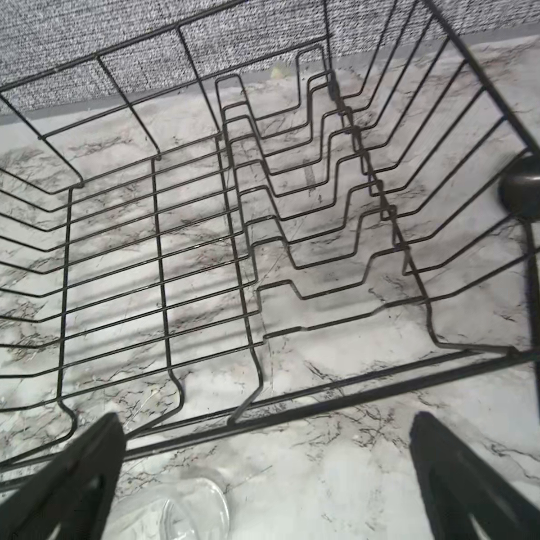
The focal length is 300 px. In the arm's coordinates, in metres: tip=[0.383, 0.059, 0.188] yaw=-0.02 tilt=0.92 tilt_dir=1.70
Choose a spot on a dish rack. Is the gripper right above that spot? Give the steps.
Dish rack: at (294, 194)
Spot straight below the gripper: (306, 422)
Gap right in the image: about -0.003 m
Gap up in the image: about 0.207 m
Image right, in the arm's axes = (cos(yaw), sin(yaw)) = (cos(-0.02), sin(-0.02)) = (1.000, -0.020)
Image up, in the arm's axes = (-sin(yaw), cos(yaw)) = (0.020, 1.000)
Move = gap right * image right + gap up * image up = -0.003 * (1.000, -0.020) + 0.207 * (0.020, 1.000) = (0.001, 0.207) m
Goal = tip + move = (0.383, 0.059) + (0.001, 0.207) = (0.384, 0.266) m
Distance to move = sqrt(0.001^2 + 0.207^2) = 0.207 m
Lined up (within 0.02 m)? 0.207 >= 0.02, so no
